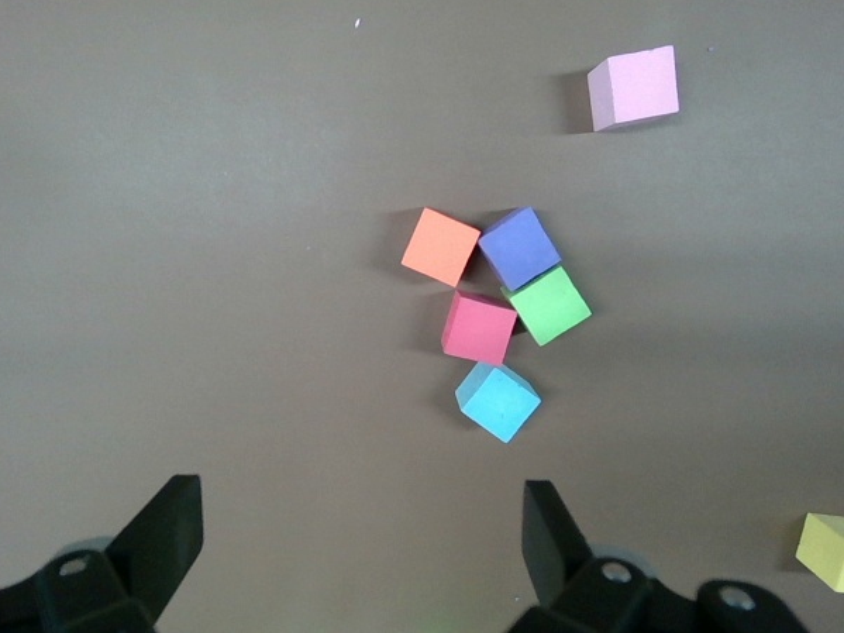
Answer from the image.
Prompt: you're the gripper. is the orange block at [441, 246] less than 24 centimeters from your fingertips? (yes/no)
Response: No.

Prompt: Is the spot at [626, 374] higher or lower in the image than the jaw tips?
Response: Higher.

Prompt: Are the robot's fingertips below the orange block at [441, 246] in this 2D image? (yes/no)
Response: Yes.

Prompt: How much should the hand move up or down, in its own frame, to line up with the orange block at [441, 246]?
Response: 8.4 centimeters up.

